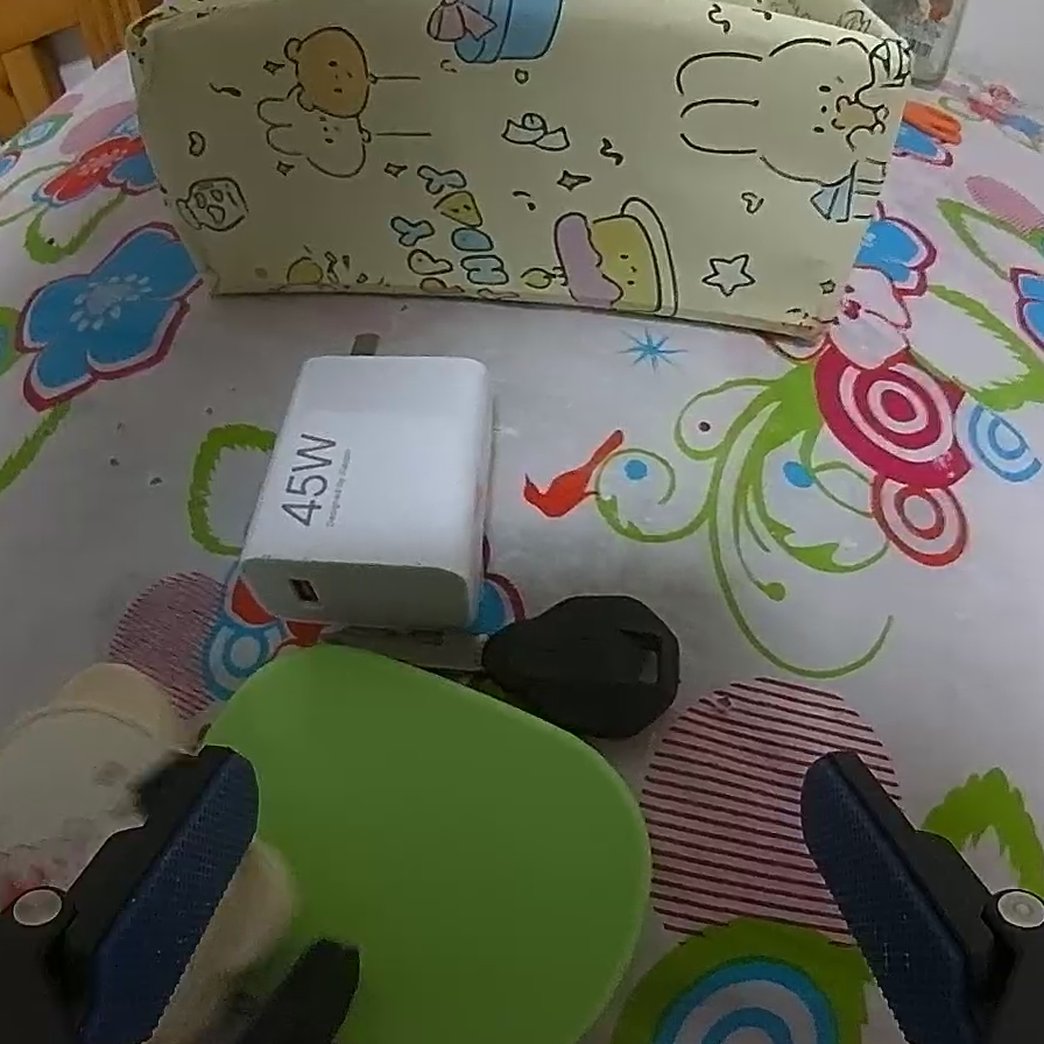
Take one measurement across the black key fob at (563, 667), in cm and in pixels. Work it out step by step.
Physical size ≈ 3.9 cm
Endpoints: (482, 667), (678, 667)
Size in the image = 678 - 482 = 196 px
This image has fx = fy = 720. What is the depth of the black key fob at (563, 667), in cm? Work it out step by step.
Distance from the camera = focal length · physical size / size in the image = 720 · 3.9 / 196 = 14.3 cm
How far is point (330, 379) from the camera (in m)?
0.155
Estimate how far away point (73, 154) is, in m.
0.290
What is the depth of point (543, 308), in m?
0.203
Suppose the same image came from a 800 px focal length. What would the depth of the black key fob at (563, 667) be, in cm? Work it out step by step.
Distance from the camera = focal length · physical size / size in the image = 800 · 3.9 / 196 = 15.9 cm
